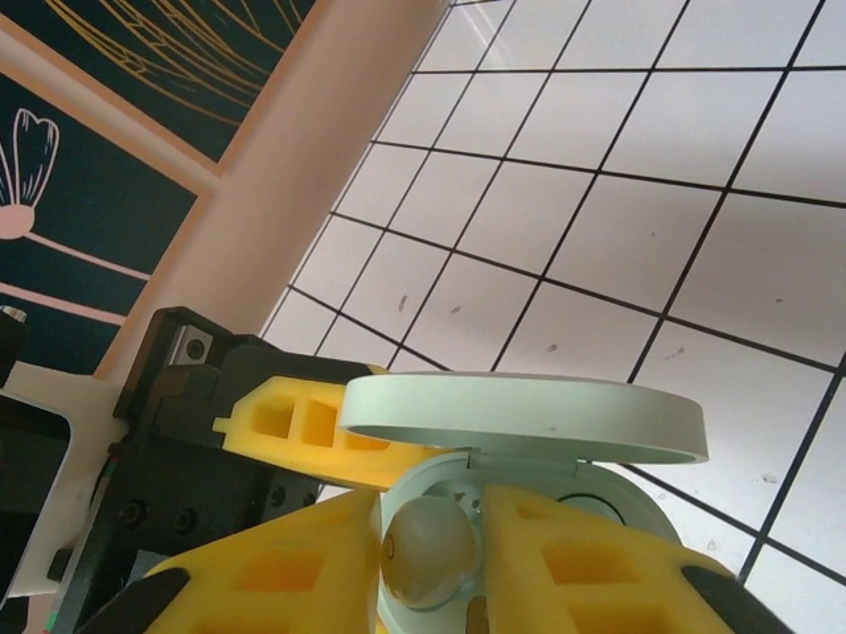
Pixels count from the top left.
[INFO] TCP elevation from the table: 26.6 centimeters
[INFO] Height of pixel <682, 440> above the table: 26.1 centimeters
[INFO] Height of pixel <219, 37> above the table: 17.5 centimeters
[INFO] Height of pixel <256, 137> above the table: 8.9 centimeters
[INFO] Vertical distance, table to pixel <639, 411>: 27.1 centimeters
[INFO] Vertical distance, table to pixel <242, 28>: 16.0 centimeters
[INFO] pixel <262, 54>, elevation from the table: 12.9 centimeters
